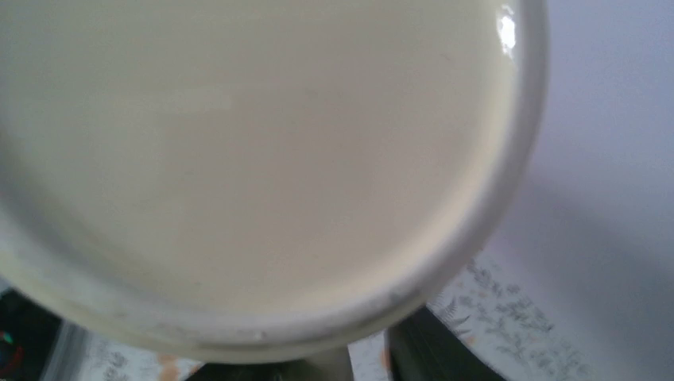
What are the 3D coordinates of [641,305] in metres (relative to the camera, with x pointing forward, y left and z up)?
(0.411, -0.368, -0.136)

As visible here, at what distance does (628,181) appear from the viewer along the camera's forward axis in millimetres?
398

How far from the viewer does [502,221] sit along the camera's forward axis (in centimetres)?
61.3

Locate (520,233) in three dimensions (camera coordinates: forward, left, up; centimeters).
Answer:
(58.0, -31.0, -6.9)

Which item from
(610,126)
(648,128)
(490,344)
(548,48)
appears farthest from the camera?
(490,344)

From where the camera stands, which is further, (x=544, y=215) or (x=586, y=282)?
(x=544, y=215)

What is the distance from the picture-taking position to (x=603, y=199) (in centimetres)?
43.1

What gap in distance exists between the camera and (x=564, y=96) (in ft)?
1.493

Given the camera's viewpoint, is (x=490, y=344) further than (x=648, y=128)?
Yes

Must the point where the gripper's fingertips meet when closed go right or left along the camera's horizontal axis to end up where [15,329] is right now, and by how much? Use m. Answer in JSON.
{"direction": "left", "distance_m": 0.466}

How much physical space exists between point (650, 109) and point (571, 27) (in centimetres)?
14.4

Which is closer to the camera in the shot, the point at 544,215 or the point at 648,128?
the point at 648,128

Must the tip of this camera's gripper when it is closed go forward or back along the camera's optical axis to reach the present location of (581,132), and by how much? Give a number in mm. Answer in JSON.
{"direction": "forward", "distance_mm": 346}

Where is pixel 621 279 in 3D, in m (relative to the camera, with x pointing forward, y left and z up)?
(0.428, -0.358, -0.108)

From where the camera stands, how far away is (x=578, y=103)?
440 millimetres

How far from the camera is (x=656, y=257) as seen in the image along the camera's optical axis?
385 millimetres

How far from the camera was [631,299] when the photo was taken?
0.421 m

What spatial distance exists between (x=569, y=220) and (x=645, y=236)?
0.313 feet

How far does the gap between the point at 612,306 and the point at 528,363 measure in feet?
0.452

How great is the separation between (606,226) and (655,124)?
13.7cm

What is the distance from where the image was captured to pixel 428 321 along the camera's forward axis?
0.242 ft

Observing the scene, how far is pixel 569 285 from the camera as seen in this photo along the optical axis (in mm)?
502

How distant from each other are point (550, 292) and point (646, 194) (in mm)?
221

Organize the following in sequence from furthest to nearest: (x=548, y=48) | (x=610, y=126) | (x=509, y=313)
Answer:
(x=509, y=313), (x=548, y=48), (x=610, y=126)

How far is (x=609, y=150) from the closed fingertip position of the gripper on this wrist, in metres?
0.465

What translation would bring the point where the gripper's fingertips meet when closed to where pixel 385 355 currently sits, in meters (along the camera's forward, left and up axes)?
(0.411, -0.069, -0.208)

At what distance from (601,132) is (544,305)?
0.294m
